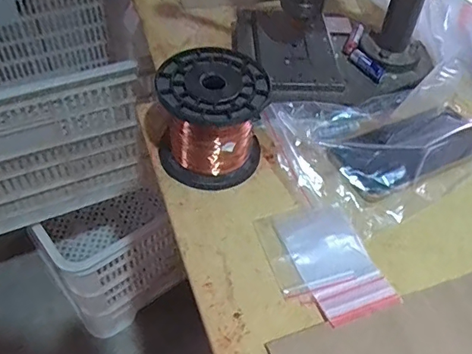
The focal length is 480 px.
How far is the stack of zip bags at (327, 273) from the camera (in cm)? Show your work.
Opposite edges: (294, 210), (342, 324)
True size ≈ 10.1 cm
Size in pixels = √((342 − 294)² + (324 − 210)²) = 124 px
Depth = focal length × true size / size in pixels = 480 × 10.1 / 124 = 39.1 cm
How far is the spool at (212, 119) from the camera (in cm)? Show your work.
Opposite edges: (212, 47), (212, 190)
True size ≈ 13.4 cm
Size in pixels = 190 − 47 = 143 px
Depth = focal length × true size / size in pixels = 480 × 13.4 / 143 = 45.0 cm
